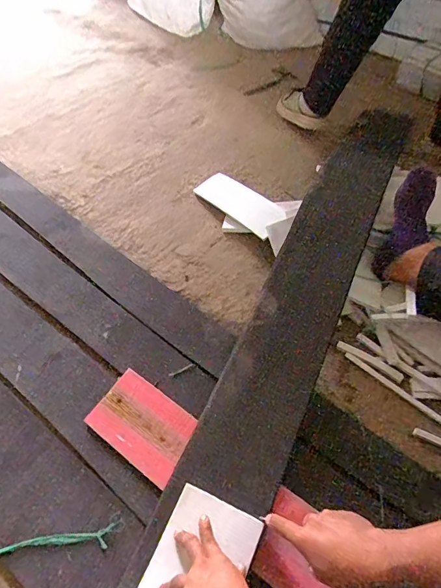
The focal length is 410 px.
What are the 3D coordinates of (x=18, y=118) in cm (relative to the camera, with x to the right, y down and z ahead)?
(-67.3, -58.6, 136.2)

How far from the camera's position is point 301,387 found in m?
0.80

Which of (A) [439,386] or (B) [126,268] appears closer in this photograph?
(A) [439,386]

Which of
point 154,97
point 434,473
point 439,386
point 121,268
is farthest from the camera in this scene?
point 154,97

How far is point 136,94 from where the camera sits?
145.4 centimetres

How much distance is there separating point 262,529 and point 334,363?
33.7cm

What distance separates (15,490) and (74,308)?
362 mm

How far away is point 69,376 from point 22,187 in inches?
22.67

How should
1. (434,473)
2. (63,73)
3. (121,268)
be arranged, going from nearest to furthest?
(434,473) → (121,268) → (63,73)

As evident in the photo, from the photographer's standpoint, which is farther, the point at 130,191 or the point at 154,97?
the point at 154,97

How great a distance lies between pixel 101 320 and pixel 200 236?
326 mm

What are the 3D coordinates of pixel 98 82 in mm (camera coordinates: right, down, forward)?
(-459, -796, 1538)

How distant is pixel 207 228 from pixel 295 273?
27.8 centimetres

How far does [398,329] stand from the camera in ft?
2.66

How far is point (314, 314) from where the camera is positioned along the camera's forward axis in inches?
33.92

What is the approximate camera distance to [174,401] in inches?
30.27

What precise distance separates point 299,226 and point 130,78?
1.09 meters

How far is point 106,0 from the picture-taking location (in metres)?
1.83

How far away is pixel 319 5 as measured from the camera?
152.7 centimetres

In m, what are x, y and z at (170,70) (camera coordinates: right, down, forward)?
(-0.190, -0.854, 1.564)

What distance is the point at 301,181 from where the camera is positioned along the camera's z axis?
1.15 metres

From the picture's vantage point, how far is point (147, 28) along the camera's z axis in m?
1.77

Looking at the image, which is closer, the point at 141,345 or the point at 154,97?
the point at 141,345
